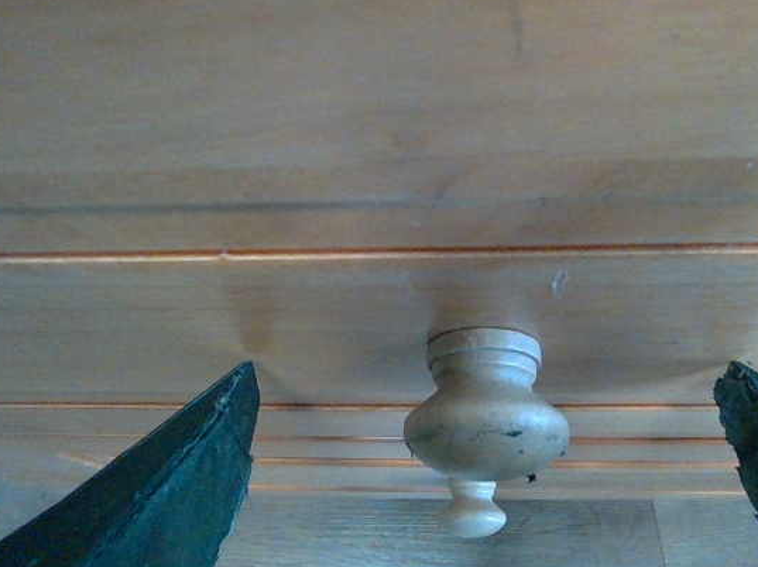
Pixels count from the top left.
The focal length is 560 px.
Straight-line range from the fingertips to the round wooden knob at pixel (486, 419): 2.4 cm.
